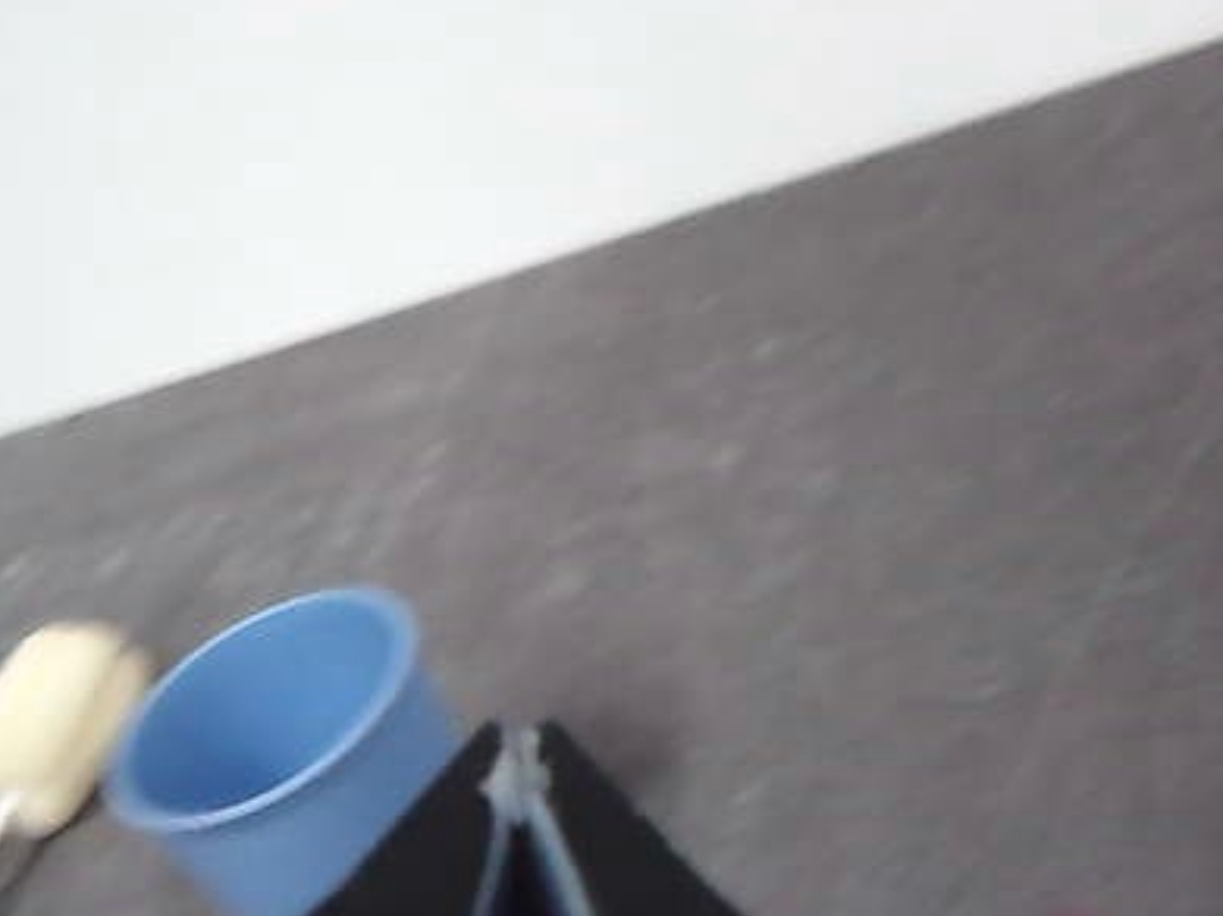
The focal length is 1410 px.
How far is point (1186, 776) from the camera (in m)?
0.35
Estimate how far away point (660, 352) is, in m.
0.66
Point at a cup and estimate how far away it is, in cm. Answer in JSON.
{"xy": [296, 732], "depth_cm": 37.9}
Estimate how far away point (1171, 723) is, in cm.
36.9
